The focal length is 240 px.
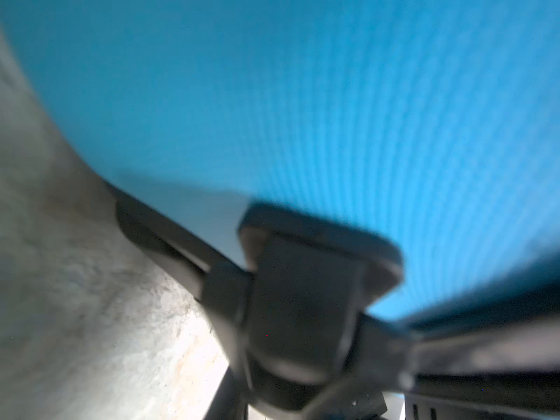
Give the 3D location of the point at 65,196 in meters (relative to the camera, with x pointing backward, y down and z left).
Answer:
(-0.057, -0.003, 0.053)

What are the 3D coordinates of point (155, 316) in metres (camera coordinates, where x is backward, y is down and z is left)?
(-0.101, 0.045, 0.056)

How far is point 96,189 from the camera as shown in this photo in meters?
0.06

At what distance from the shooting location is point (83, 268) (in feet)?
0.21

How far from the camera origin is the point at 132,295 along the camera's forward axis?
8.5cm

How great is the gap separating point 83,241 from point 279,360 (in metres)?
0.06

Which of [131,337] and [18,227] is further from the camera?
[131,337]

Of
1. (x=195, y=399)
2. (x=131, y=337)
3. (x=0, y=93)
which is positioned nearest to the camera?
(x=0, y=93)

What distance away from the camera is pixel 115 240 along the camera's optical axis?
7.3 cm

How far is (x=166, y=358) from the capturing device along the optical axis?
0.12 metres

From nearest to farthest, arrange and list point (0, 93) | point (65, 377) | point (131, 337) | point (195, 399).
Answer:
point (0, 93) < point (65, 377) < point (131, 337) < point (195, 399)

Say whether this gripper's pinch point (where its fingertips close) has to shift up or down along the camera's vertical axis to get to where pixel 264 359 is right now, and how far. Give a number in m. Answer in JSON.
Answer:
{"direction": "up", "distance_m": 0.028}

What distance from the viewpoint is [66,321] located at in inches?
2.42

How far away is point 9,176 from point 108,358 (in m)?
0.06

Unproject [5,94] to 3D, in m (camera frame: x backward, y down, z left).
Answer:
(-0.044, -0.021, 0.053)

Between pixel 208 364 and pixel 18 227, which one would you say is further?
pixel 208 364

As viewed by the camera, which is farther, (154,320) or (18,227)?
(154,320)

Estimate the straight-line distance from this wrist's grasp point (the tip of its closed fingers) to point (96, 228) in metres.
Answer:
0.07

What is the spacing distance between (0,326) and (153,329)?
6.1cm

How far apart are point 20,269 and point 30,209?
0.01 meters

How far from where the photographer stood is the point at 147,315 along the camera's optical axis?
9.5 cm

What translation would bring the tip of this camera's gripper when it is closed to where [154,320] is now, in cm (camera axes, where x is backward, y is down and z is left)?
(-0.9, -0.9, 5.2)

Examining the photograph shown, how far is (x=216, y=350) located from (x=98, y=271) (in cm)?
15.6

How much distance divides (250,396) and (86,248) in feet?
0.19

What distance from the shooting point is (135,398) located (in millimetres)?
97

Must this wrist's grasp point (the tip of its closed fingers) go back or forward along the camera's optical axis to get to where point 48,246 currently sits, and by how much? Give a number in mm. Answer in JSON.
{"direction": "back", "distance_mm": 37}

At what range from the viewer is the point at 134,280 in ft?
0.28
